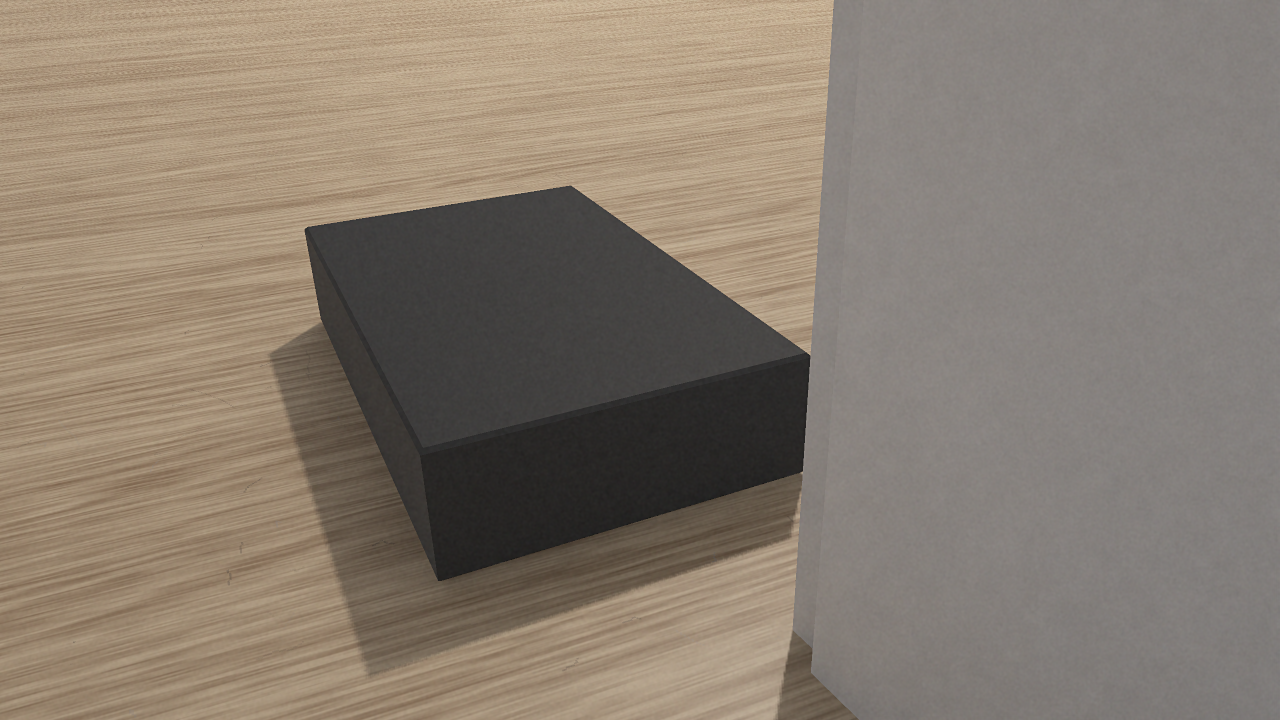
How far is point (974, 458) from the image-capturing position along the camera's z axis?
109mm

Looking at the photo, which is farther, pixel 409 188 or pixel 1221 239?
pixel 409 188

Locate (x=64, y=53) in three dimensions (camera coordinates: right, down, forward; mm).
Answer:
(-382, -204, 657)

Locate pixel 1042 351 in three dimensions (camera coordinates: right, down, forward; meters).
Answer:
(0.040, -0.001, 0.097)

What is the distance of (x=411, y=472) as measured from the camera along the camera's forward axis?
171mm

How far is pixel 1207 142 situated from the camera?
0.078 m

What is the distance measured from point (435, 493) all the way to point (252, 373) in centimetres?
10.2

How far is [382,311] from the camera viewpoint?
0.207 metres

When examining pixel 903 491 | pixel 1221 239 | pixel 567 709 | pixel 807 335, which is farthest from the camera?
pixel 807 335

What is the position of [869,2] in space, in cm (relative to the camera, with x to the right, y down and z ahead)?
(2.4, -3.8, 10.5)

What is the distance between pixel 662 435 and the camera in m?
0.178

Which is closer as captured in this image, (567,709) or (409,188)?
(567,709)

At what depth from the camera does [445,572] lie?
17.0cm

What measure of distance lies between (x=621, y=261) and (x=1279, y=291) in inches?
6.42

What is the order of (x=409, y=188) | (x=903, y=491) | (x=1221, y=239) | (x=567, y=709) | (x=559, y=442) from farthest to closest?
1. (x=409, y=188)
2. (x=559, y=442)
3. (x=567, y=709)
4. (x=903, y=491)
5. (x=1221, y=239)

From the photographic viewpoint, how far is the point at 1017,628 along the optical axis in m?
0.110

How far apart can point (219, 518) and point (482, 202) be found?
0.116m

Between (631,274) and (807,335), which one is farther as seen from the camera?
(807,335)

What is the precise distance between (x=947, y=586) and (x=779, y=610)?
0.049m

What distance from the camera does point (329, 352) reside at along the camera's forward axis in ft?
0.824

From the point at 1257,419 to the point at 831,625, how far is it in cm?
7.4

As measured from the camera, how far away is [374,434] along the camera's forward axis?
0.689 feet

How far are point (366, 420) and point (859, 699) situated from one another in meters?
0.125
